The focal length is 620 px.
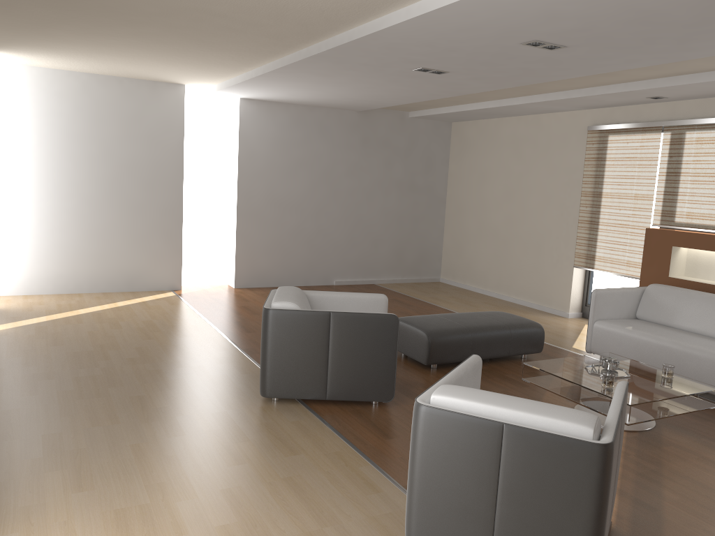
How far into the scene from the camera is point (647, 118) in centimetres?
661

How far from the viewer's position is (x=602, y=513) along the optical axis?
2.19 metres

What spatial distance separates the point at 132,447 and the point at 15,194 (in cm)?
480

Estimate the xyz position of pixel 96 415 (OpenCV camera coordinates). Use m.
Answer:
(-1.61, 0.91, 3.82)

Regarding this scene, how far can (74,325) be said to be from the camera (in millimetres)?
5946

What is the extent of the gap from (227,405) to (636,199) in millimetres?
4979

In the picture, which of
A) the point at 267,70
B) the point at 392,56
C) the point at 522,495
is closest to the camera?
the point at 522,495

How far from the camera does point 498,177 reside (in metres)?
8.71

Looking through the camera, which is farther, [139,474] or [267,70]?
[267,70]

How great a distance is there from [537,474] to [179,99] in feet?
22.2

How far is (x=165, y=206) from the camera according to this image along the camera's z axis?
779 centimetres

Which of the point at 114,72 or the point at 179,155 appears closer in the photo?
the point at 114,72

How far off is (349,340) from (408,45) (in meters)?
2.16

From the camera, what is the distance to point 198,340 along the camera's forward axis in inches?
223

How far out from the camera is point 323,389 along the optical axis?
4153 millimetres

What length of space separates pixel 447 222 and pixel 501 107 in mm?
2556

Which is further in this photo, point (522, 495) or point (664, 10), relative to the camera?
point (664, 10)

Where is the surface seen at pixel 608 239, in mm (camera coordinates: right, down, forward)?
(2862, -322, 7060)

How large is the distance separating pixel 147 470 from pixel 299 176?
5.89 m

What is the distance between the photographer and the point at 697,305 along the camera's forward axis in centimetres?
545

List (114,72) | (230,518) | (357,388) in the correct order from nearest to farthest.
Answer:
(230,518) < (357,388) < (114,72)

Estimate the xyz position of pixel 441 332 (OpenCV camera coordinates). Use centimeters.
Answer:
(70, 53, 512)

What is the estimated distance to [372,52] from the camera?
4791 mm
